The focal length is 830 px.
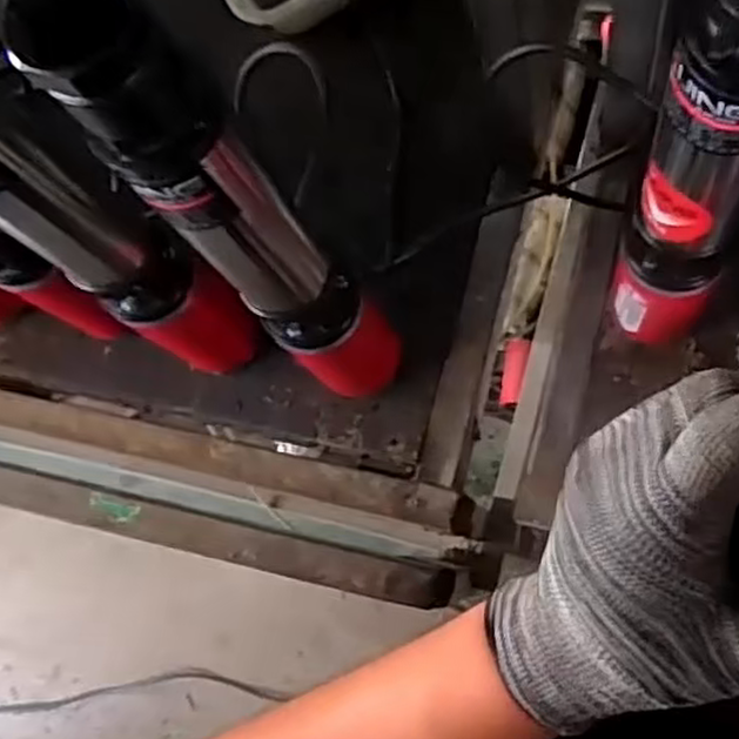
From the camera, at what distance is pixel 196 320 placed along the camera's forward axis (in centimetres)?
73.6

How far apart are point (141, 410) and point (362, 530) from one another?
2.299 ft

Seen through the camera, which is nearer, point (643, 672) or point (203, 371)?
point (643, 672)

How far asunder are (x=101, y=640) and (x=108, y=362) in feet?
3.187

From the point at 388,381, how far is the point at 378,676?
42.3 cm

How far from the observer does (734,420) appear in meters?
0.227

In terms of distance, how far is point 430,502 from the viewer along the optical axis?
2.379ft

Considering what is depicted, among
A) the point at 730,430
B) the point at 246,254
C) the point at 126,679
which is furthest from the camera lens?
the point at 126,679

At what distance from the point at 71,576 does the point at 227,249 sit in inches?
52.07

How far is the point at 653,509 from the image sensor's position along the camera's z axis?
0.243 metres

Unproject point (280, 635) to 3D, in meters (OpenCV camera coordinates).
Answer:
(-0.167, 0.512, 1.604)

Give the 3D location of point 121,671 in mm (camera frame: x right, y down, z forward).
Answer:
(-458, 572, 1618)

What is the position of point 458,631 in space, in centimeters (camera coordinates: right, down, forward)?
(3.7, 10.8, 33.3)

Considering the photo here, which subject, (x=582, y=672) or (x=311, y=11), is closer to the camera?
(x=582, y=672)

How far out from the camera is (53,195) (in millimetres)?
547

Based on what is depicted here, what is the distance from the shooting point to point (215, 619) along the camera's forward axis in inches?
64.24

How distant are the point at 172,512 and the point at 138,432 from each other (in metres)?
0.088

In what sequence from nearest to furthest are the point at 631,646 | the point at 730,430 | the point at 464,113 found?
1. the point at 730,430
2. the point at 631,646
3. the point at 464,113

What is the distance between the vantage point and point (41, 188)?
1.765 ft

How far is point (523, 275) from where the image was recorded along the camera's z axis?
142.0 cm

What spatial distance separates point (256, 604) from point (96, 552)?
1.041ft

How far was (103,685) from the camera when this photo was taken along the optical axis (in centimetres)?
161.3

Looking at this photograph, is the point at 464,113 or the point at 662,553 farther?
the point at 464,113
